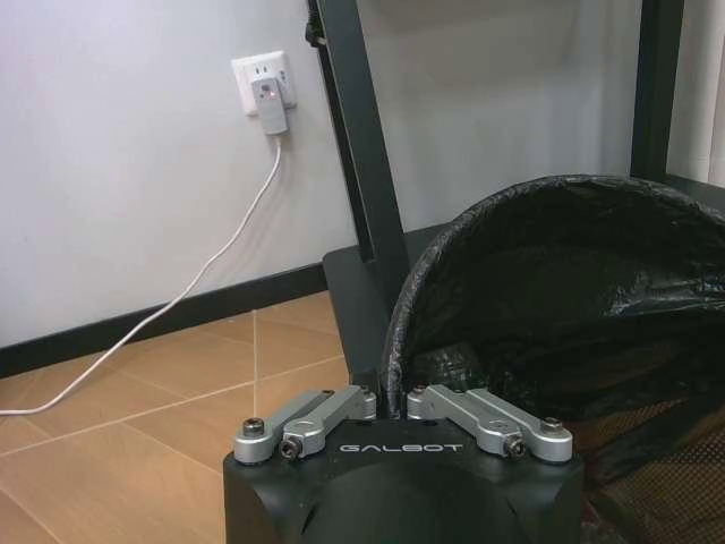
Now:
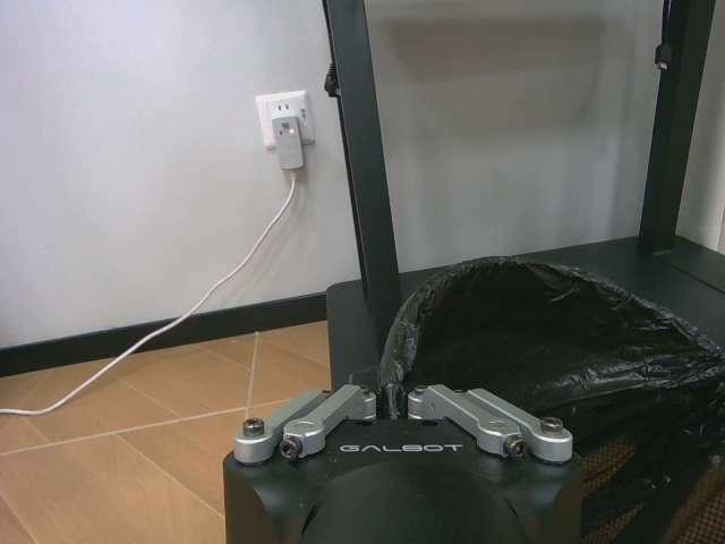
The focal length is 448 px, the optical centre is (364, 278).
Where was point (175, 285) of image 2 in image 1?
[164, 268]
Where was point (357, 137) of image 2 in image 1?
[346, 82]
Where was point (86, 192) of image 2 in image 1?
[61, 176]
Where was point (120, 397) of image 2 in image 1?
[120, 386]
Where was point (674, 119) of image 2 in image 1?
[659, 50]
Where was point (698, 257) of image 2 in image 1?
[690, 191]
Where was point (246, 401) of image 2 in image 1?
[253, 376]
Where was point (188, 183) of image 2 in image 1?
[169, 158]
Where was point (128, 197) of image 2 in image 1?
[107, 179]
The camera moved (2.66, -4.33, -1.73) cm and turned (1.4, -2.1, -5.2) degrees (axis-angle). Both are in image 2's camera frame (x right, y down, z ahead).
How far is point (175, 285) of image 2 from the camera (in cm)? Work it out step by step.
Match in image 1: (164, 268)
Lens distortion: small
Corrected for the turn = (164, 268) rotated by (-1.4, 2.1, 5.2) degrees = (185, 262)
Shift in y = 262 − 285 = -23 px
Pixels from centre = 262 − 278 = -16 px
Depth = (focal length × move down − pixels from centre × move ahead) ÷ shift = (448 × (-4.33) − (-16) × (-1.73)) ÷ (-23) = (-1939.84 − 27.68) ÷ (-23) = -1967.52 ÷ (-23) = 85.5 cm
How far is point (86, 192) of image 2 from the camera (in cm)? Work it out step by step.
Match in image 1: (61, 176)
Lens distortion: small
Corrected for the turn = (61, 176) rotated by (-1.4, 2.1, 5.2) degrees = (96, 164)
Shift in y = 164 − 192 = -28 px
Pixels from centre = 164 − 278 = -114 px
Depth = (focal length × move down − pixels from centre × move ahead) ÷ shift = (448 × (-4.33) − (-114) × (-1.73)) ÷ (-28) = (-1939.84 − 197.22) ÷ (-28) = -2137.06 ÷ (-28) = 76.3 cm
